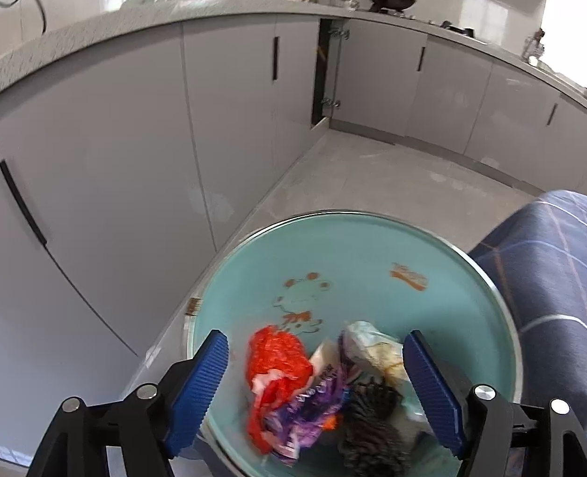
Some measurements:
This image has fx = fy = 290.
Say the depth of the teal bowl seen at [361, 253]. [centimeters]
It's roughly 25.6 centimeters from the lens.
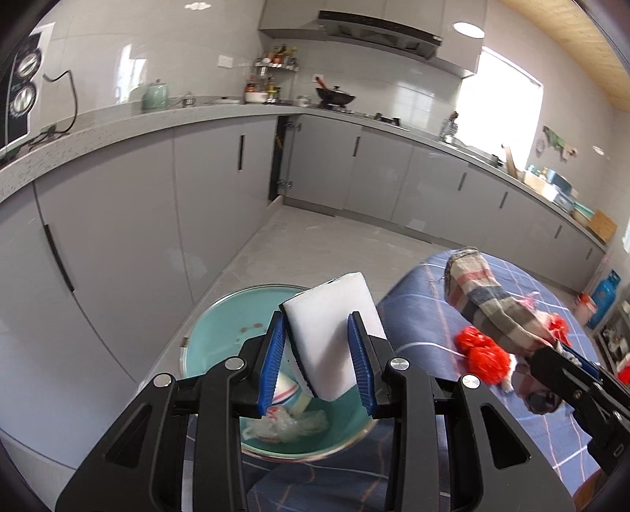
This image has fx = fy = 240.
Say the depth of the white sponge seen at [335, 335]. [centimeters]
It's roughly 11.7 centimeters from the lens.
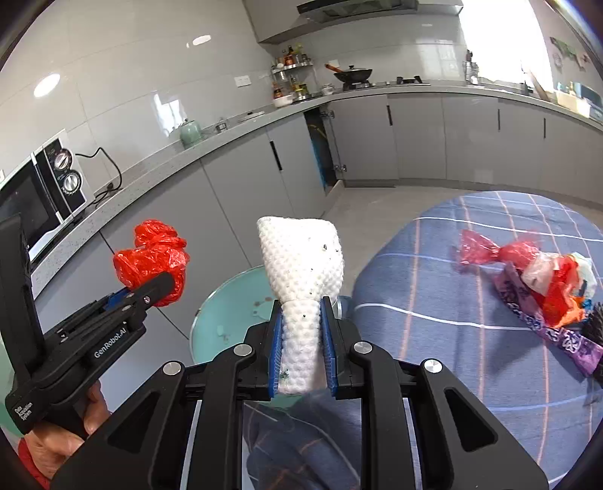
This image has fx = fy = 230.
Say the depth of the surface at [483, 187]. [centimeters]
It's roughly 129.0 centimeters from the lens.
